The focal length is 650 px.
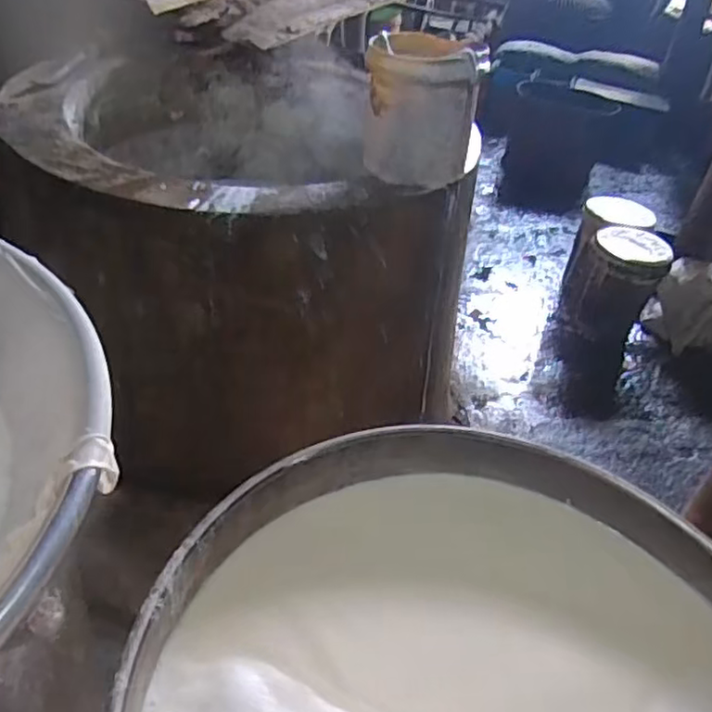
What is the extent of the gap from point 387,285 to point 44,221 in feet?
2.38

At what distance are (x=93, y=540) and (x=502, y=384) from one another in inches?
59.55

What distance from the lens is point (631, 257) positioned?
2.48 m

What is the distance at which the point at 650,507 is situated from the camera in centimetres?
90.3

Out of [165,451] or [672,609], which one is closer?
[672,609]

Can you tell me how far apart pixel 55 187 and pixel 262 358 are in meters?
0.53

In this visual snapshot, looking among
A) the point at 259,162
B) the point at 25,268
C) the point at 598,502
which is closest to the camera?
the point at 25,268

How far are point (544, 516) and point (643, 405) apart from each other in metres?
1.69

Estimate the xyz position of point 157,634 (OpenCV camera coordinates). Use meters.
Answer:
(-0.216, 0.303, 0.709)

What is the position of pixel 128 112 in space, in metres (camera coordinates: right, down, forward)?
(-0.708, -0.757, 2.029)

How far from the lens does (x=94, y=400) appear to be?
2.307 feet

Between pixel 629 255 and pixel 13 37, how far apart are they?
2299mm

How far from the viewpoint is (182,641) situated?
75.4cm

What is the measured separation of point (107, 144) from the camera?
202.5cm

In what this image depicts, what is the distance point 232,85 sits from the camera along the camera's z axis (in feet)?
6.90

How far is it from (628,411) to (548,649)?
1794mm

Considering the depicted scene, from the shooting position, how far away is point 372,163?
1474mm

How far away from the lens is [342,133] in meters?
2.06

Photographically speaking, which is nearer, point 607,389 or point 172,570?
point 172,570

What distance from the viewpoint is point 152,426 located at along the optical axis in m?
1.48

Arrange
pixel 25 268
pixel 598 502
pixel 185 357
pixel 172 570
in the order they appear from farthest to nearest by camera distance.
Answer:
pixel 185 357 → pixel 598 502 → pixel 25 268 → pixel 172 570

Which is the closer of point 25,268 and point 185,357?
point 25,268

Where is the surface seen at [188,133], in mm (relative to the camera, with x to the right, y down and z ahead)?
(-562, -749, 2191)
